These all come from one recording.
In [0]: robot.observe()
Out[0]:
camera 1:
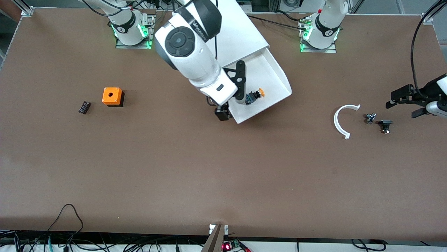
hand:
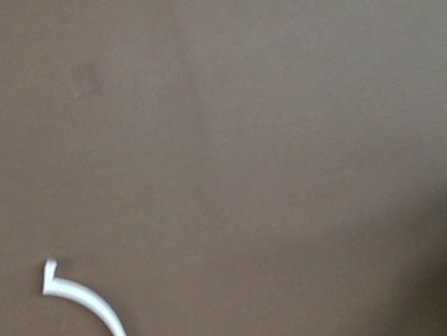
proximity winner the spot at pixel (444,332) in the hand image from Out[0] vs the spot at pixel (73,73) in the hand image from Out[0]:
the spot at pixel (73,73) in the hand image from Out[0]
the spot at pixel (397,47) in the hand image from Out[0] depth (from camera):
598 mm
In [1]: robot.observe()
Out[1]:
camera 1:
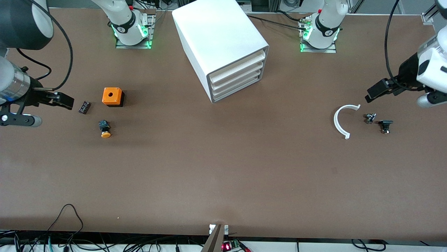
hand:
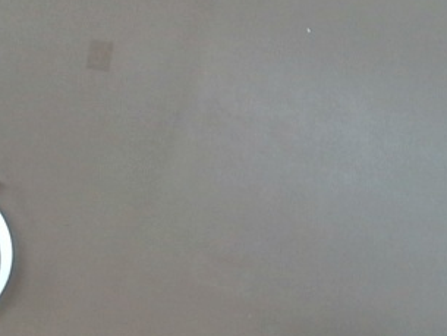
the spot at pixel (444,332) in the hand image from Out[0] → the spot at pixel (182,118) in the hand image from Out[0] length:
350 mm
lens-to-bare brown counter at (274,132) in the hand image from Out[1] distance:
603 mm
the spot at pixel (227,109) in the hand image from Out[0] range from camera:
541 mm
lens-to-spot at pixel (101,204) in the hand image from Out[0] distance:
502 mm
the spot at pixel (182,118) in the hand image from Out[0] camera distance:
527 mm
